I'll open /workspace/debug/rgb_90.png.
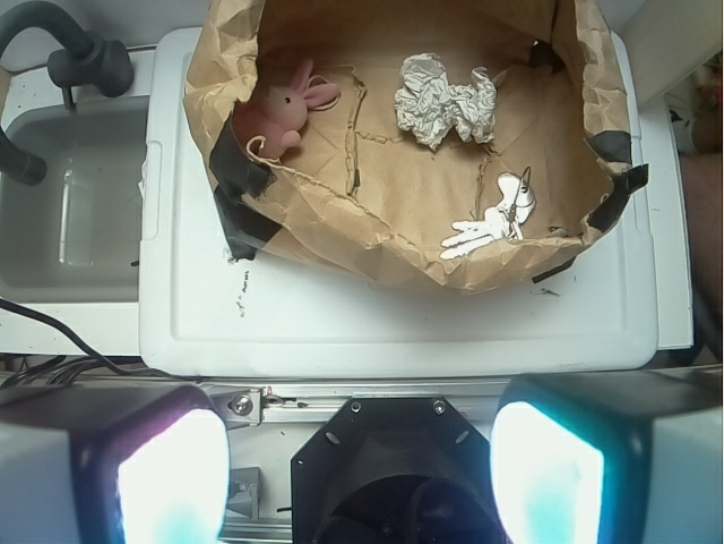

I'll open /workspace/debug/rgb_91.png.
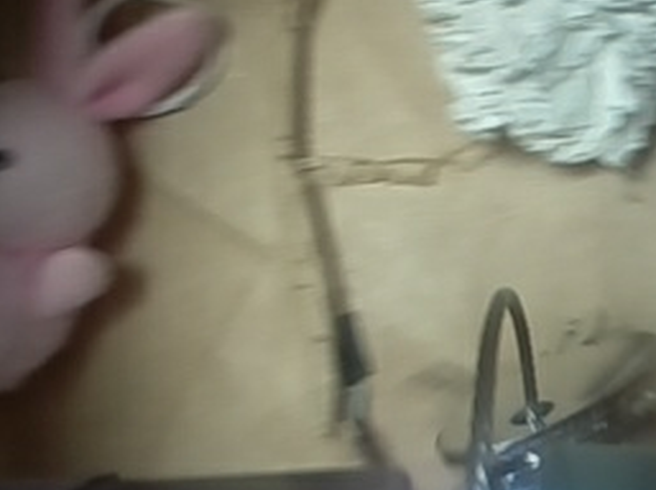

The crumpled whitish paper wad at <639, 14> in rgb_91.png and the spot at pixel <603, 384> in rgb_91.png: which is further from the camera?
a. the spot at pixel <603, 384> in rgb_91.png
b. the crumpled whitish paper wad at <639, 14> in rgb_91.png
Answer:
a
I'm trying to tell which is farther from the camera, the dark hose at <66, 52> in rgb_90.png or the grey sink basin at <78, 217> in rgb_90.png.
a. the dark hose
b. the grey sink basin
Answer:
b
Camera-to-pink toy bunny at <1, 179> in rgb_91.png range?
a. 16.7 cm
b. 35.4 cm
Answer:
a
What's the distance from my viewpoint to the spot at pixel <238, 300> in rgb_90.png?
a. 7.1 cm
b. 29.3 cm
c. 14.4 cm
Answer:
b
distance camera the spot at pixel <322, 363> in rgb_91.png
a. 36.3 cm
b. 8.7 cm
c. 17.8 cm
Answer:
c
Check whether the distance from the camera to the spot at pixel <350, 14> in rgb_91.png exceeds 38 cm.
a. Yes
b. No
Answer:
b
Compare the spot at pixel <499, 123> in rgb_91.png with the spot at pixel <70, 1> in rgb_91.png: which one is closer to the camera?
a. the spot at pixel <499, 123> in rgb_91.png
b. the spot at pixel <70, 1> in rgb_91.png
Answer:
a
